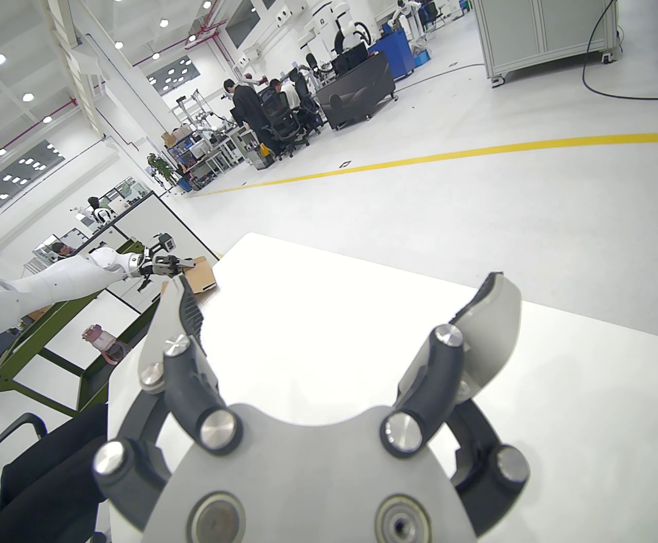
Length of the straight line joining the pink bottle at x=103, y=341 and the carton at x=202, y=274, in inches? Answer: Estimated: 22.6 in.
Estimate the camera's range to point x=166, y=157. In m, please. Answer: Depth: 4.870 m.
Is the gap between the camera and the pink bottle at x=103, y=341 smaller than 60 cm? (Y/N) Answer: N
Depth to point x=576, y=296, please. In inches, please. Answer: Close to 29.6 in.
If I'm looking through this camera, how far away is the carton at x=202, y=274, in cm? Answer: The depth is 72.1 cm.
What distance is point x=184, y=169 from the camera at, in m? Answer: 4.968 m from the camera.
